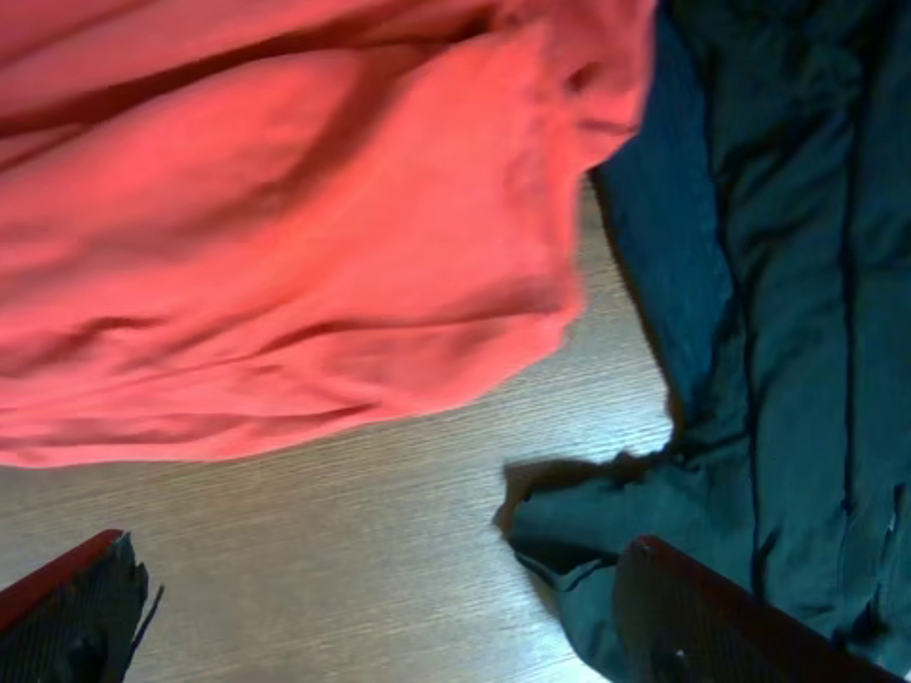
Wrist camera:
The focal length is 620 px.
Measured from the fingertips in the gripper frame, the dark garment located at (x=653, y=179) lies 13 centimeters to the right, 2 centimeters up and 22 centimeters forward.
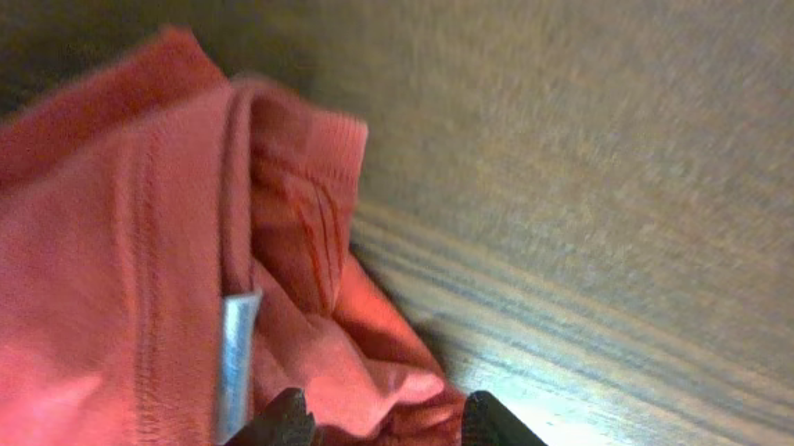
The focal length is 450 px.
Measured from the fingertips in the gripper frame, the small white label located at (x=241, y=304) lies 4 centimeters to the left, 0 centimeters up and 4 centimeters forward.
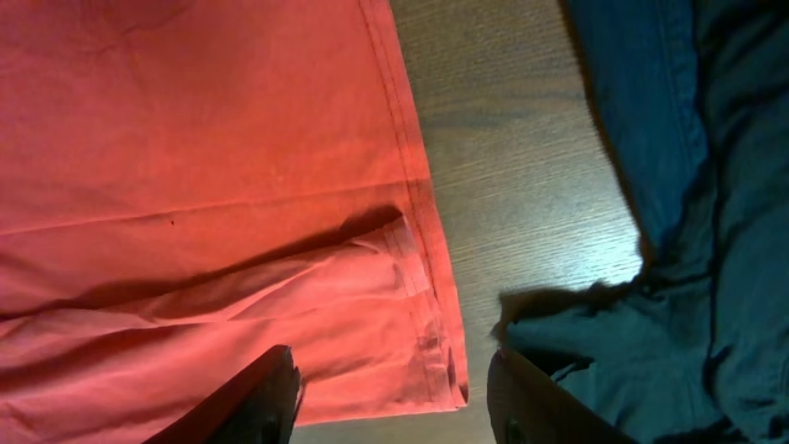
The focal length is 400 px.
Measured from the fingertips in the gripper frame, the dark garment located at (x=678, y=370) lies 19 centimeters to the right, 13 centimeters down and 13 centimeters forward.
